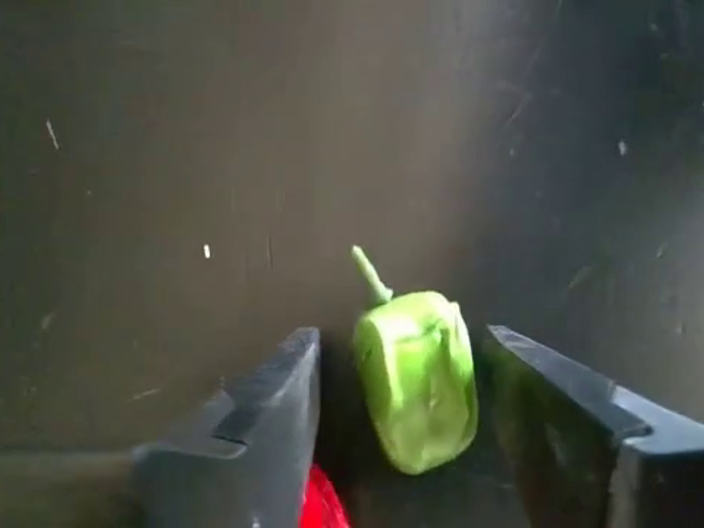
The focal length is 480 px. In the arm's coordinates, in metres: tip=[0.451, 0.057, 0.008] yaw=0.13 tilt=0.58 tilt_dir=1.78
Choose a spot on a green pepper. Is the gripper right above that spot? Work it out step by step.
Green pepper: at (409, 335)
Spot straight below the gripper: (410, 347)
Gap right in the picture ≈ -0.001 m
Gap up in the picture ≈ 0.001 m
Picture right, in the arm's axes = (cos(yaw), sin(yaw)) = (cos(0.13), sin(0.13)) = (0.992, 0.130)
Picture up, in the arm's axes = (-sin(yaw), cos(yaw)) = (-0.130, 0.992)
Move = gap right × picture right + gap up × picture up = -0.001 × (0.992, 0.130) + 0.001 × (-0.130, 0.992) = (-0.001, 0.001) m
Goal = tip + move = (0.451, 0.057) + (-0.001, 0.001) = (0.450, 0.058) m
Length of the move = √((-0.001)² + 0.001²) = 0.001 m
Lined up (within 0.02 m)? 0.001 < 0.02, so yes
